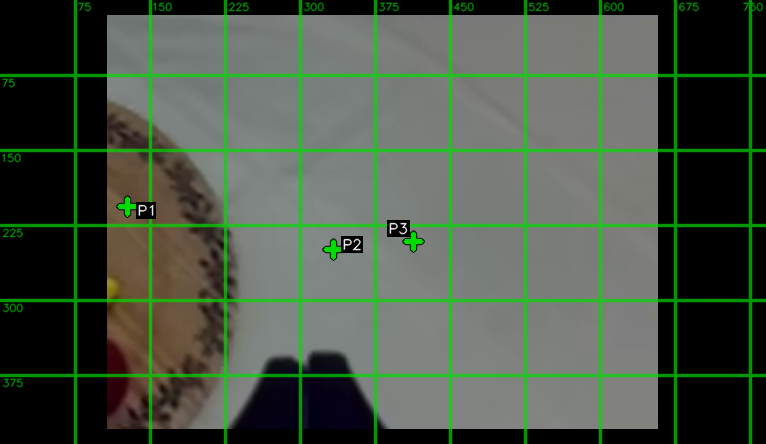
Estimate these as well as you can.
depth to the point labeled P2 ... 53.4 centimeters
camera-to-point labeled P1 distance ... 49.8 centimeters
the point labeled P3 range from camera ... 55.7 centimeters
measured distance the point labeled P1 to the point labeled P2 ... 14.6 centimeters
